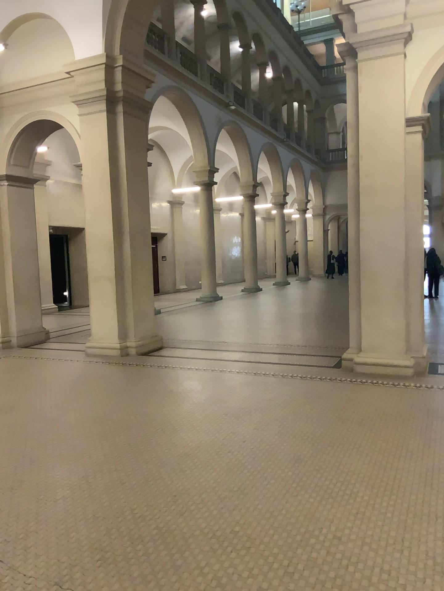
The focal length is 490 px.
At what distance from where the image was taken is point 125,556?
8.45 feet

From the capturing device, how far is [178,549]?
2.62 m

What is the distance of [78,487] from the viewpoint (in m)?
3.35

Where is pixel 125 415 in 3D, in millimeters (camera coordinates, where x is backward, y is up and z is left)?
(-4797, -1241, 942)

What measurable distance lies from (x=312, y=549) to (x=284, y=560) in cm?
18

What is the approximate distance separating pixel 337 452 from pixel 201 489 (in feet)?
3.80

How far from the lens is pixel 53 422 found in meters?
4.64

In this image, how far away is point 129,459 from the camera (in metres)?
3.79

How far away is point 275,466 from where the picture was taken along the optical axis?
11.8 feet

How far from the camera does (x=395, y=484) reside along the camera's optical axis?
3.24 meters

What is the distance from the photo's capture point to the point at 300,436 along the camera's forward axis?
4.14 m

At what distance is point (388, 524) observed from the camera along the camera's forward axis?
2787 mm

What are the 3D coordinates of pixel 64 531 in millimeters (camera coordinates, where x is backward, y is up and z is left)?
(-2828, -1399, 902)

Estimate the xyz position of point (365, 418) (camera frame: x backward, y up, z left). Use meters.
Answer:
(-4.50, -1.19, -1.33)
